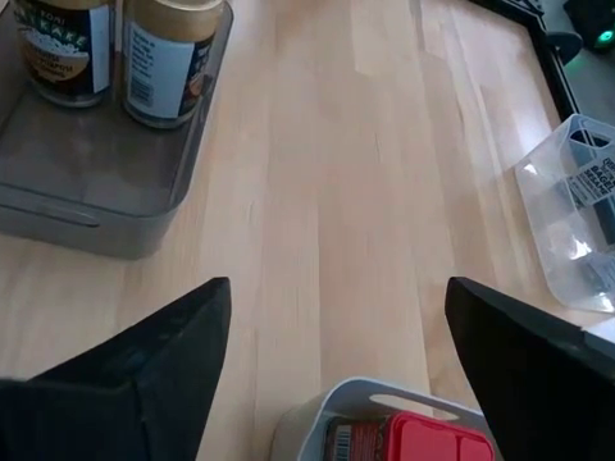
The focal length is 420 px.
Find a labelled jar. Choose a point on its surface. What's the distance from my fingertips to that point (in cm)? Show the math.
Where the fingertips would meet: at (340, 298), depth ≈ 10.9 cm
Labelled jar: at (65, 26), depth ≈ 24.4 cm
Ahead = object depth - fingertip depth = 24.4 - 10.9 = 13.5 cm
Right of the fingertips ≈ -14.9 cm
Down from the fingertips ≈ -13.8 cm
Straight-line distance = √(ahead² + right² + down²) = √(13.5² + (-14.9)² + (-13.8)²) = 24.4 cm
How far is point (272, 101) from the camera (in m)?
0.397
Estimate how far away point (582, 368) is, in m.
0.064
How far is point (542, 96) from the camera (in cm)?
60.6
